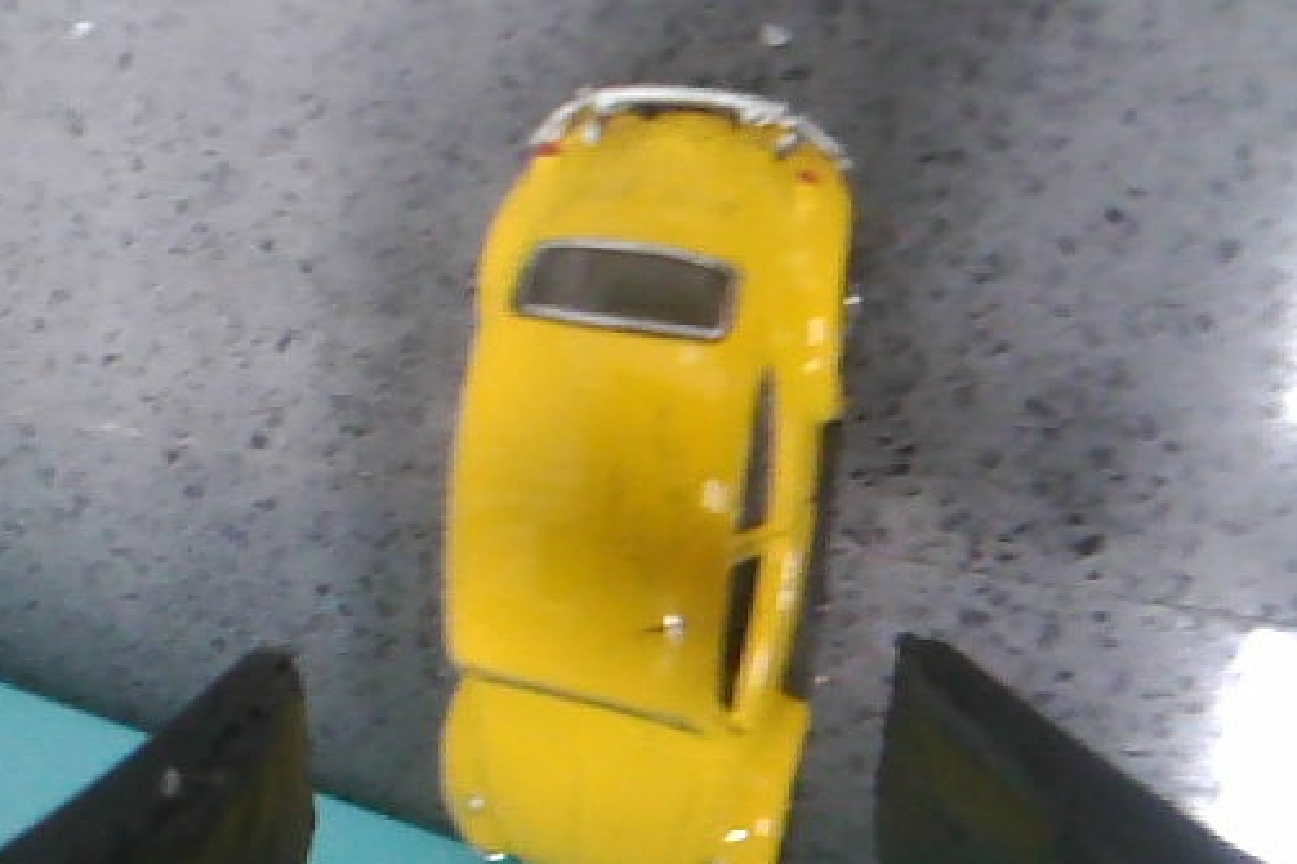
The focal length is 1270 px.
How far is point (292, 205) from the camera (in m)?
0.18
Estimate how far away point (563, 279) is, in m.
0.14
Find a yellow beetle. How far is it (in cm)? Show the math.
Location: (651, 398)
Opposite edges: (451, 481), (813, 519)
Size in pixels = sqrt((813 - 451)^2 + (519 - 481)^2) = 364 px
Real size: about 4.1 cm
Distance from the camera = focal length * real size / size in pixels = 1270 * 4.1 / 364 = 14.3 cm
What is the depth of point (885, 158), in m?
0.15
